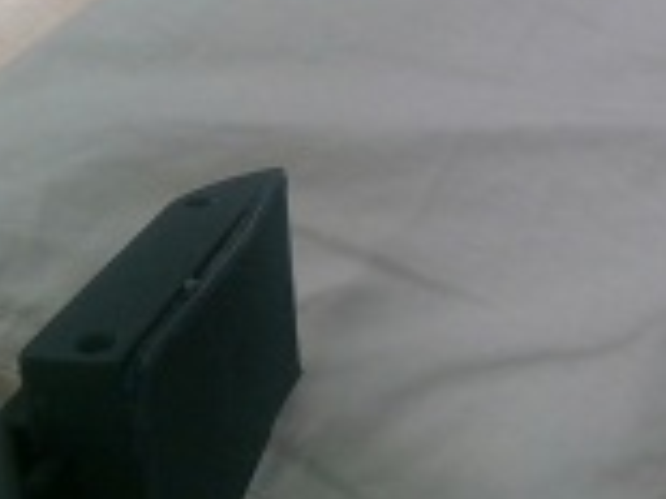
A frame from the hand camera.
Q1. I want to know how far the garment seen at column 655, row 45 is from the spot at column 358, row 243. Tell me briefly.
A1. It's about 2 in.

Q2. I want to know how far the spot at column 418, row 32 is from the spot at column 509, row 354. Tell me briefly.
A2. It's about 2 in.

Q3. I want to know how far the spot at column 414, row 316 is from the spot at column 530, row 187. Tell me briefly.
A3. It's about 1 in.

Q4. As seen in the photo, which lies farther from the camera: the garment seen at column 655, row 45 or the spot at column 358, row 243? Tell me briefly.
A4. The garment seen at column 655, row 45 is more distant.

